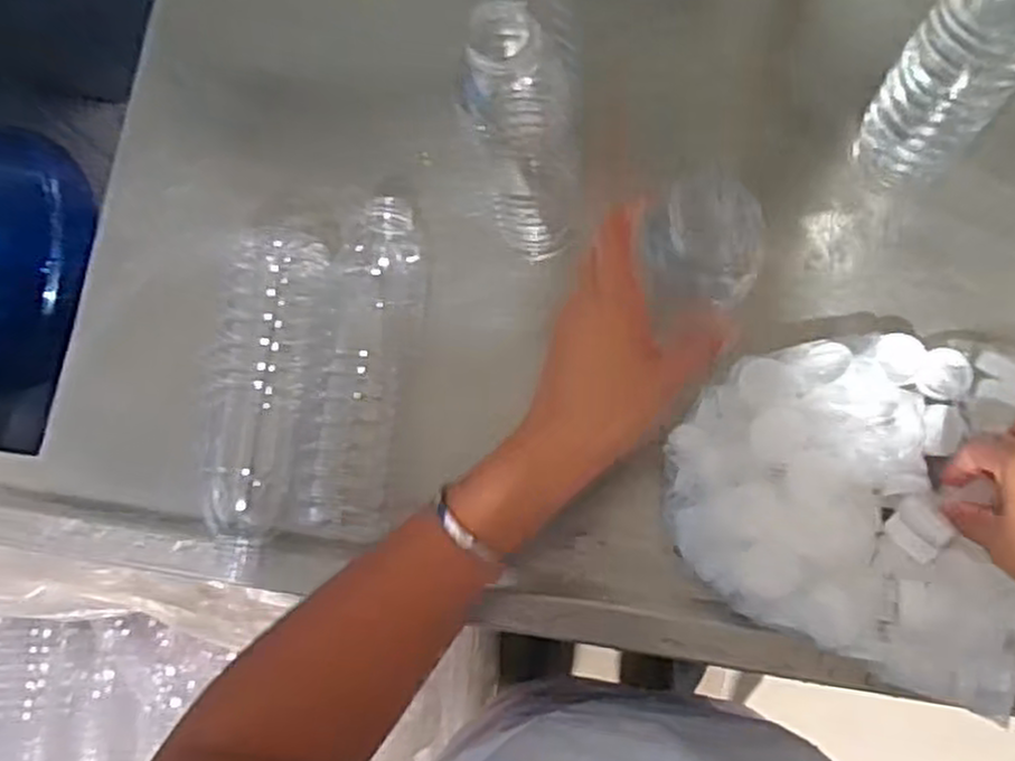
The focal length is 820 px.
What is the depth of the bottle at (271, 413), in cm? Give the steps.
Opposite edges: (302, 212), (237, 565)
Real span ≈ 22.7 cm
Span in pixels = sqrt((302 - 237)^2 + (565 - 212)^2) = 359 px
Depth = focal length * real span / span in pixels = 820 * 22.7 / 359 = 51.8 cm
